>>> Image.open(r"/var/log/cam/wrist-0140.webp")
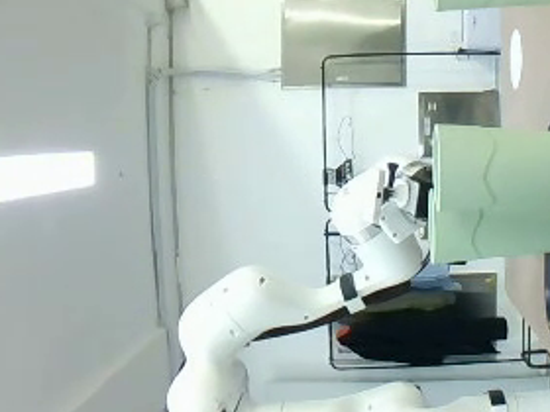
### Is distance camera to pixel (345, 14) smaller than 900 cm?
yes

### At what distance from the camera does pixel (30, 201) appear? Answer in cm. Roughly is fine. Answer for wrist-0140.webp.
297 cm

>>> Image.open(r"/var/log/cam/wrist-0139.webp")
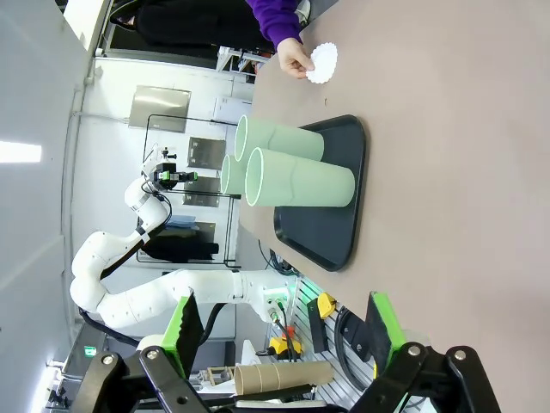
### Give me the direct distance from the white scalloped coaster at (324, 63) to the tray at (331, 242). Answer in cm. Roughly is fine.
37 cm

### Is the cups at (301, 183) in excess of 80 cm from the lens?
no

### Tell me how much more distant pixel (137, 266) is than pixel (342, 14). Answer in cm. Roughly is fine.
344 cm

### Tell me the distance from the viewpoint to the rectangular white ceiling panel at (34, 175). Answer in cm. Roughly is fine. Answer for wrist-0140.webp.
301 cm

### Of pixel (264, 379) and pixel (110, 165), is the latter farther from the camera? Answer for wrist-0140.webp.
no

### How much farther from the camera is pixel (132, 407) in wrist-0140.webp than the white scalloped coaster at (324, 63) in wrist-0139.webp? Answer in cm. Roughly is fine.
339 cm

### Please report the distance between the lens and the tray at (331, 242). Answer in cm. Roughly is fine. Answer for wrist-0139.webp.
53 cm

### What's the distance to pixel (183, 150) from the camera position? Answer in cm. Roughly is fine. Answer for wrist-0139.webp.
397 cm

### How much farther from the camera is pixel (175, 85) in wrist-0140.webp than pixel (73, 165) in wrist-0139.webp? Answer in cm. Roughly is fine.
107 cm

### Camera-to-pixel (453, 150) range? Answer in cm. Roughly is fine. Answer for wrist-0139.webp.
31 cm

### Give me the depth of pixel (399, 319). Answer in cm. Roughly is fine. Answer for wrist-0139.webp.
37 cm

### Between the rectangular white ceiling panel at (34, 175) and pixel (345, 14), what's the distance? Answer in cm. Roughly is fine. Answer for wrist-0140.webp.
221 cm

